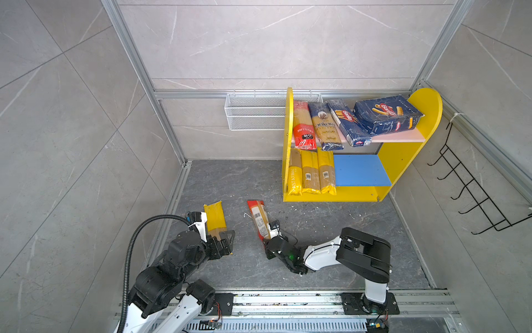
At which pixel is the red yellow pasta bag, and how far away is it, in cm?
(304, 138), 68.2 cm
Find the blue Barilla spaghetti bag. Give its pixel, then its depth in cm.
(358, 134), 69.0 cm
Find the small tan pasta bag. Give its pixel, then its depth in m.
(216, 224), 0.951 m
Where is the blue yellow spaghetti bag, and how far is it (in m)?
(327, 133), 0.711 m
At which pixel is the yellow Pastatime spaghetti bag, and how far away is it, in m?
(295, 174), 0.927 m
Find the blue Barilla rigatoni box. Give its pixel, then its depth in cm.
(389, 114), 73.1 cm
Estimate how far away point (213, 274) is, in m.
0.822
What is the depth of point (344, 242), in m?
0.536
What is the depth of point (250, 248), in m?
0.891
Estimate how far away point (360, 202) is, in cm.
102.9
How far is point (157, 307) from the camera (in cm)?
42.3
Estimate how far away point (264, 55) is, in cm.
81.2
